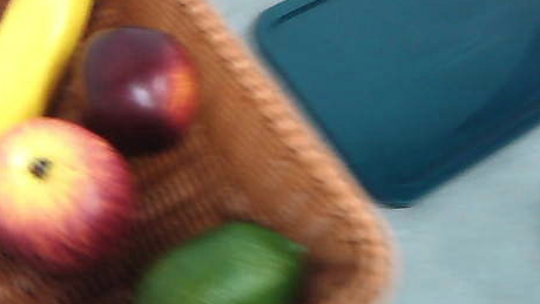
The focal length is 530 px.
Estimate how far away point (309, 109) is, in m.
0.348
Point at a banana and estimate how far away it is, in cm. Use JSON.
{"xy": [13, 63], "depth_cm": 29.6}
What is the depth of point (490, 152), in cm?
34.1
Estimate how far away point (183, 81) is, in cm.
28.7
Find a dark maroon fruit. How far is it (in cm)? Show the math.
Pixel: (139, 83)
Edge pixels: (137, 27), (141, 152)
Size in the image = √((141 − 137)² + (152 − 27)²) = 125 px
True size ≈ 6.7 cm
Depth = focal length × true size / size in the image = 530 × 6.7 / 125 = 28.4 cm
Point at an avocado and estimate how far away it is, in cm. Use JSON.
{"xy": [217, 288], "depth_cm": 24.4}
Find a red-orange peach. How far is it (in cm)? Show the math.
Pixel: (53, 189)
Edge pixels: (12, 249), (96, 135)
Size in the image = √((96 − 12)² + (249 − 135)²) = 142 px
True size ≈ 6.6 cm
Depth = focal length × true size / size in the image = 530 × 6.6 / 142 = 24.6 cm
